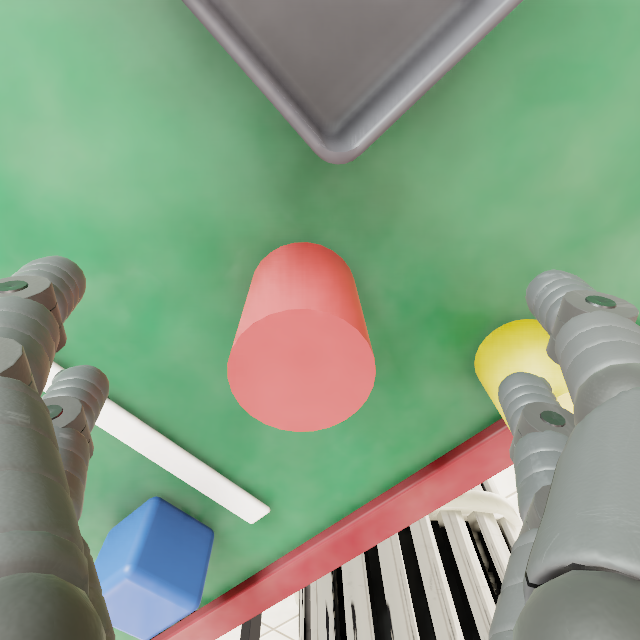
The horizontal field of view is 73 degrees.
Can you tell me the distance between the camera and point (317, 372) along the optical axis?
127 millimetres

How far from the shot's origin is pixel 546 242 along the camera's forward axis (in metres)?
0.173

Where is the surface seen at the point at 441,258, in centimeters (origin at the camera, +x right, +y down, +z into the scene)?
(5.0, -2.5, 17.5)

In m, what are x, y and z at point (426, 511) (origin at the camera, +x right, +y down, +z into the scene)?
(0.058, 0.104, 0.234)

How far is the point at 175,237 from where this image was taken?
0.552 ft

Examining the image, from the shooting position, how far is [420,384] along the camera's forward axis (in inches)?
8.05

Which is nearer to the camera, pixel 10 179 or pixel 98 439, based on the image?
pixel 10 179

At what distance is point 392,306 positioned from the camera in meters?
0.185

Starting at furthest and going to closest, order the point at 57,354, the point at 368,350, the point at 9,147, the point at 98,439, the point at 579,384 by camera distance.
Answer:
the point at 98,439 → the point at 57,354 → the point at 9,147 → the point at 368,350 → the point at 579,384

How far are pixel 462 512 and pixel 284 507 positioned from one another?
0.306m

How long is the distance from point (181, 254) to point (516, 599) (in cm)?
15.2

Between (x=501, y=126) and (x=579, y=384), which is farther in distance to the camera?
(x=501, y=126)

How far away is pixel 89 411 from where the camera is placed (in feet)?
0.411

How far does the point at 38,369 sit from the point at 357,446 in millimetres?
167

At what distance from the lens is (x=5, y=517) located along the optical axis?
4.6 cm

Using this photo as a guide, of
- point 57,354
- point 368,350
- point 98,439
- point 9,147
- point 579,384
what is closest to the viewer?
point 579,384

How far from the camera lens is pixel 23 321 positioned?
0.088 m

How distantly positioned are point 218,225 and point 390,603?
14.59 inches

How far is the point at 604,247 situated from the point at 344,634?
0.385 meters

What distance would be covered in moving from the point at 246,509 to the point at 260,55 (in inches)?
8.36

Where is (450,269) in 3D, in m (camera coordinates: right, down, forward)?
(0.054, -0.021, 0.178)

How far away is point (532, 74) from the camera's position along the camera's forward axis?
14.6 cm

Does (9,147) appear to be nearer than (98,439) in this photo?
Yes
